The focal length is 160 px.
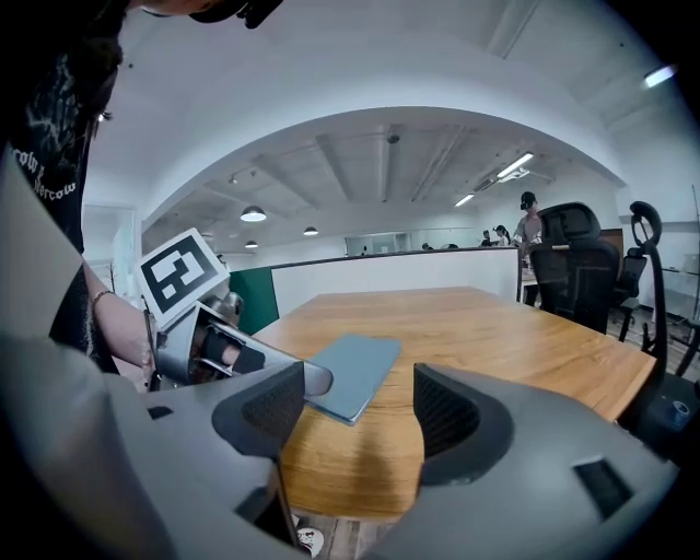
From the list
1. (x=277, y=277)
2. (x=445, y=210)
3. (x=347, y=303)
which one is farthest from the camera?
(x=445, y=210)

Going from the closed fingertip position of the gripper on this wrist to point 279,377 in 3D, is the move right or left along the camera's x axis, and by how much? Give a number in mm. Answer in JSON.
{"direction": "left", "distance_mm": 34}

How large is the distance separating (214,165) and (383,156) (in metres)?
3.79

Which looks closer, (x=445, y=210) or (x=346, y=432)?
(x=346, y=432)

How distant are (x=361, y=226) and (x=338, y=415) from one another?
21.062ft

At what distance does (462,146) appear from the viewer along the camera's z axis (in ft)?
9.10

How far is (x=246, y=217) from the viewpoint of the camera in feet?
10.20

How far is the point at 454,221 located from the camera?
5565 millimetres

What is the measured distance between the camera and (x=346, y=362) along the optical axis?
30.5 centimetres

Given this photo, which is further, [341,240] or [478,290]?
[341,240]

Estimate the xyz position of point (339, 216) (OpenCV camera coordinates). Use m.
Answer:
(-0.461, -2.615, 6.190)

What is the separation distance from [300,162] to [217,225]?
422.9cm

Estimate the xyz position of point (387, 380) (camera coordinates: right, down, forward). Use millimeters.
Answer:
(61, 165, 254)

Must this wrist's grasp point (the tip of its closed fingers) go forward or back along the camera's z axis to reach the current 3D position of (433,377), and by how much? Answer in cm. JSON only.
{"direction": "back", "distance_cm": 3.1}

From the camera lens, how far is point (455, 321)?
1.506ft

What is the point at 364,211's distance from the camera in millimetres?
6076

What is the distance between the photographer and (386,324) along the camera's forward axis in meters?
0.50

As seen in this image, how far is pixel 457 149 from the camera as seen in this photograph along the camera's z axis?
291.7 cm

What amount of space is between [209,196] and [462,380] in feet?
19.36

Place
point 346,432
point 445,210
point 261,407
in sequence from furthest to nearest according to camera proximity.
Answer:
point 445,210
point 346,432
point 261,407

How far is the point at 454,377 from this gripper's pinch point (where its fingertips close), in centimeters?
7.0

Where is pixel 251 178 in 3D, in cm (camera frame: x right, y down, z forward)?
(-260.6, -270.6, 350.0)

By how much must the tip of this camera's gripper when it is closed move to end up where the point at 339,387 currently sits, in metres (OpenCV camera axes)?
(-0.012, 0.113, 0.129)

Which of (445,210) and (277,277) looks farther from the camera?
(445,210)

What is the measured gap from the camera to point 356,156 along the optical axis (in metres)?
3.59

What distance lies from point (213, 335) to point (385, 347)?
32.3 cm

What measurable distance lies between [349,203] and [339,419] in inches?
265.19
